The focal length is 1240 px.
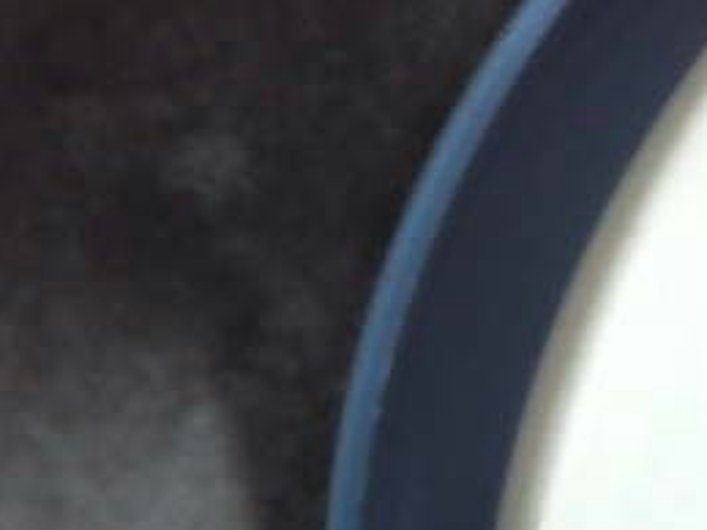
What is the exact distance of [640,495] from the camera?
136mm

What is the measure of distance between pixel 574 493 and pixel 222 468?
4.6 cm

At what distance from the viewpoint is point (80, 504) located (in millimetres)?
148

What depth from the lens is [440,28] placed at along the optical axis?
149 mm

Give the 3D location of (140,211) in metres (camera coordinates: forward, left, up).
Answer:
(0.143, 0.023, 0.006)

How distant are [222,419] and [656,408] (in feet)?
0.171

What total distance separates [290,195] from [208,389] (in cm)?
2.5

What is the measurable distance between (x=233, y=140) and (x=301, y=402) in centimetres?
3.3

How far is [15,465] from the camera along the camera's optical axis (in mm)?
145

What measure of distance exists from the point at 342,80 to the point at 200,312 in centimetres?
3.2

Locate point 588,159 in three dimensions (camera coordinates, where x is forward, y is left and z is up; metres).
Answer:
(0.136, -0.026, 0.012)

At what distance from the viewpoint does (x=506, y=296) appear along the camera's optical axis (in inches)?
5.41

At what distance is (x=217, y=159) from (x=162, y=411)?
3.0cm

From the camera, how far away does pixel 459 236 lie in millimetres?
132

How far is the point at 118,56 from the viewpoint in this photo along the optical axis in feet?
0.455

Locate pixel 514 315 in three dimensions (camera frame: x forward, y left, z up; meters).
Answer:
(0.139, -0.018, -0.006)

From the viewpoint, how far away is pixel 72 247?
141mm

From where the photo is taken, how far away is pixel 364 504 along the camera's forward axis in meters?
0.134
